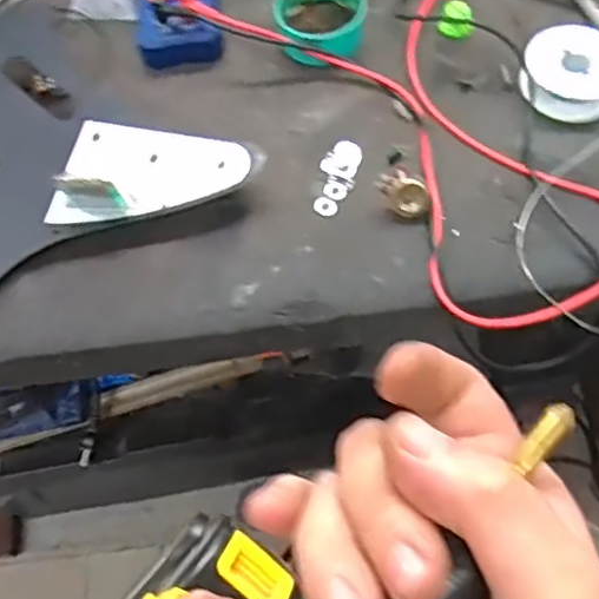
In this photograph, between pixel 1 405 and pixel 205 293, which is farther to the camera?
pixel 1 405

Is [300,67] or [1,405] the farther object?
[1,405]

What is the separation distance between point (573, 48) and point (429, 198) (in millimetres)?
147

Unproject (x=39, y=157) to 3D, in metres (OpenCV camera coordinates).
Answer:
(-0.161, -0.088, 0.446)

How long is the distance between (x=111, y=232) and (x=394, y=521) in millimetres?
295

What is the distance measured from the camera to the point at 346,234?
43.2 centimetres

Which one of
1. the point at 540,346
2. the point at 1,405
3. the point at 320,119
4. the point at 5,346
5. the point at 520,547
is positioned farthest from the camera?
the point at 540,346

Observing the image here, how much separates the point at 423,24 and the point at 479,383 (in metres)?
0.338

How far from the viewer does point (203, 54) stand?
500 millimetres

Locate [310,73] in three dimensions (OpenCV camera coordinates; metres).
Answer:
(0.008, -0.156, 0.495)

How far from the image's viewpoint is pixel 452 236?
424 millimetres

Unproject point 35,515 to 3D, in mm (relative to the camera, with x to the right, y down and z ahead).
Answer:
(-391, 321, 1073)

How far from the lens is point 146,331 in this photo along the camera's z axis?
0.414 metres

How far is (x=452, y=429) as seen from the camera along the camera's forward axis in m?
0.235

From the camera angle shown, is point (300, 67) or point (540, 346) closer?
point (300, 67)

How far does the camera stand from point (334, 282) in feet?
1.373

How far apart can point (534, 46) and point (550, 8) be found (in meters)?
0.068

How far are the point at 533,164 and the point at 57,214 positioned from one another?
29.6 centimetres

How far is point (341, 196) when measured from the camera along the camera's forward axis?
0.443 metres

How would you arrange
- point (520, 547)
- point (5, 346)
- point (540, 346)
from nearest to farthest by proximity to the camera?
point (520, 547) < point (5, 346) < point (540, 346)

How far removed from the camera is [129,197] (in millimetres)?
435

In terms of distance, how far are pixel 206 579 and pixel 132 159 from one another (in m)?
0.247

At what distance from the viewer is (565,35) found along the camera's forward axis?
0.468m
